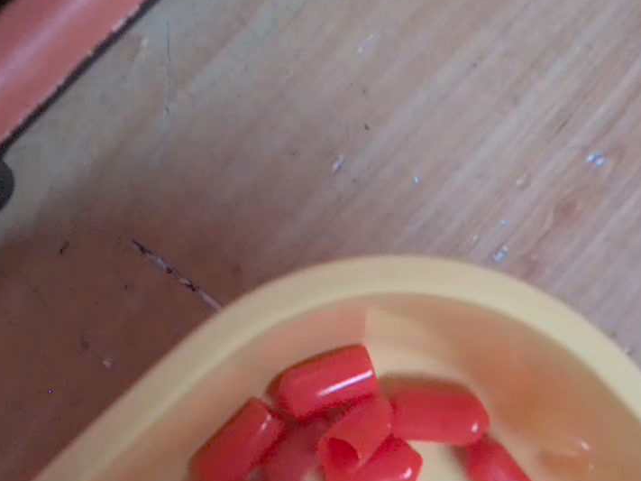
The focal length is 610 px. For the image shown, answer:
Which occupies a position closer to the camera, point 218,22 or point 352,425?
point 352,425

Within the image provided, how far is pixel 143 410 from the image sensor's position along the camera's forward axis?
8.9 centimetres

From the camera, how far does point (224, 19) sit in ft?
0.562

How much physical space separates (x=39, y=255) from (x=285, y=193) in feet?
0.213

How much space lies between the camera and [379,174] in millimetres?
163

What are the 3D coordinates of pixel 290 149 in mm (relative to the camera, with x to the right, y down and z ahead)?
(-7, -22, 164)

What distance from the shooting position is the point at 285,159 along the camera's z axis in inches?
6.46

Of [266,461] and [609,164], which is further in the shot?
[609,164]

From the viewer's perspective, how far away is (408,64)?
0.169 m

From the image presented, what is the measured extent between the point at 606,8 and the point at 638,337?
85 mm

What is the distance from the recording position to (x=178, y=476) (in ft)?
0.469

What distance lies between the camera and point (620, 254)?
6.29 inches

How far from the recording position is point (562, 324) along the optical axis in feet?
0.301

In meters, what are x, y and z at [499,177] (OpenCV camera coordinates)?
(0.048, -0.015, 0.163)

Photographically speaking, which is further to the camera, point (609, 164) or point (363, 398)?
point (609, 164)

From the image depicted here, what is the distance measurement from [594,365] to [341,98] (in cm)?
10.0

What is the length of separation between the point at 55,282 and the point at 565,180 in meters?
0.136

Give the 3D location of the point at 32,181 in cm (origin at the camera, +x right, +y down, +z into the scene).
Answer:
(-7.4, -1.3, 16.3)

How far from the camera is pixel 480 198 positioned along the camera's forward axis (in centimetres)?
16.2

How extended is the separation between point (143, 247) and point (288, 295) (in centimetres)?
7.9
